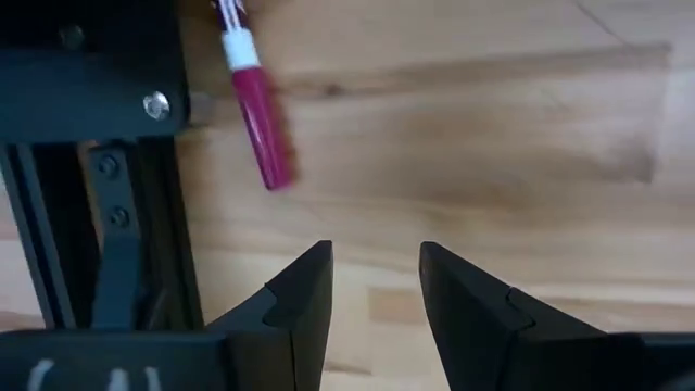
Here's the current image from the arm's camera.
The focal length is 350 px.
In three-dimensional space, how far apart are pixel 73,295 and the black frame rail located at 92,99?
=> A straight line from pixel 73,295 to the black frame rail located at 92,99 would be 0.087 m long.
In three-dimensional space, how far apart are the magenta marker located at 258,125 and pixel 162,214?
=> A straight line from the magenta marker located at 258,125 to pixel 162,214 would be 0.057 m long.
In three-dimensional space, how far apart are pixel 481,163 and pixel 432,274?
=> A straight line from pixel 481,163 to pixel 432,274 would be 0.053 m long.
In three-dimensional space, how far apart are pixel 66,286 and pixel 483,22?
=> A straight line from pixel 66,286 to pixel 483,22 would be 0.193 m long.
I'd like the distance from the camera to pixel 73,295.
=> Judging by eye, pixel 73,295 is 0.150 m from the camera.
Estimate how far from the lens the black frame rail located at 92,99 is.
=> The depth of the black frame rail located at 92,99 is 0.121 m.
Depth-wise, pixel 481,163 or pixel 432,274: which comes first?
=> Between pixel 481,163 and pixel 432,274, the one that comes first in depth is pixel 432,274.
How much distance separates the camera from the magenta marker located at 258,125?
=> In camera coordinates, the magenta marker located at 258,125 has a depth of 0.132 m.
